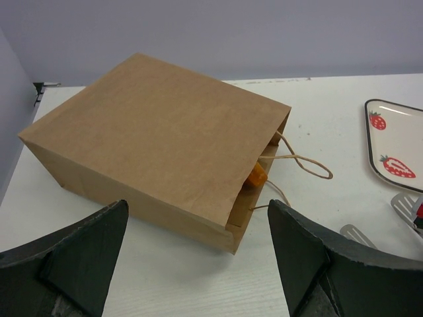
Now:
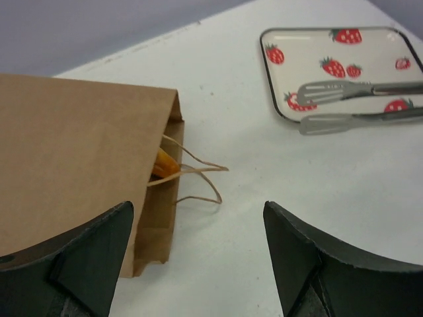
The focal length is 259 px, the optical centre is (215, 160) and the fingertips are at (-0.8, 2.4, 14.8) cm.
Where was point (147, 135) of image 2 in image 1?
[263, 125]
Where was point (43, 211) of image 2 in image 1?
[161, 152]
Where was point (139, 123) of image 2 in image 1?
[257, 116]
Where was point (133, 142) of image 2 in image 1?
[250, 126]
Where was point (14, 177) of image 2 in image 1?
[145, 122]
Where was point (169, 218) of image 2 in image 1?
[243, 220]
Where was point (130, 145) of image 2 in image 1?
[248, 127]
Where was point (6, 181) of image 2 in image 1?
[138, 122]
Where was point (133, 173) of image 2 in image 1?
[247, 146]
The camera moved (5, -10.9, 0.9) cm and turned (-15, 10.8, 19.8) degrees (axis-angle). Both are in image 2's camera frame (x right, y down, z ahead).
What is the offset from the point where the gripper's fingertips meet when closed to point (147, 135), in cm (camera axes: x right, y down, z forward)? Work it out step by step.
In image 1: (263, 125)
Lens distortion: small
Corrected for the turn = (263, 125) rotated by (15, -10.8, -19.8) degrees = (188, 47)
Disparity in y = 47 − 135 = -88 px
Pixels from centre = 47 − 160 = -113 px
Depth = (focal length × move down − pixels from centre × move ahead) / disparity = (259 × (-10.9) − (-113) × 0.9) / (-88) = (-2823.1 − (-101.7)) / (-88) = -2721.4 / (-88) = 30.9 cm
Right of the camera = (x − centre x) × depth / focal length = (147 − 215) × 30.9 / 259 = -8.1 cm
Down from the camera = (y − centre y) × depth / focal length = (135 − 160) × 30.9 / 259 = -3.0 cm
Offset = (right, down, depth) − fingertips = (-8.1, -3.0, 30.9) − (-0.8, 2.4, 14.8) = (-7.3, -5.4, 16.1) cm
Between the fingers? no
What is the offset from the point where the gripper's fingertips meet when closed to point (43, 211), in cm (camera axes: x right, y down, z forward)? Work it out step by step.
In image 1: (161, 152)
Lens distortion: small
Corrected for the turn = (161, 152) rotated by (15, -10.8, -19.8) degrees = (93, 111)
Disparity in y = 111 − 211 = -100 px
Pixels from centre = 111 − 160 = -49 px
Depth = (focal length × move down − pixels from centre × move ahead) / disparity = (259 × (-10.9) − (-49) × 0.9) / (-100) = (-2823.1 − (-44.1)) / (-100) = -2779 / (-100) = 27.8 cm
Right of the camera ≈ -18.7 cm
Down from the camera ≈ 5.6 cm
Offset = (right, down, depth) − fingertips = (-18.7, 5.6, 27.8) − (-0.8, 2.4, 14.8) = (-17.9, 3.2, 13.0) cm
Between the fingers? no
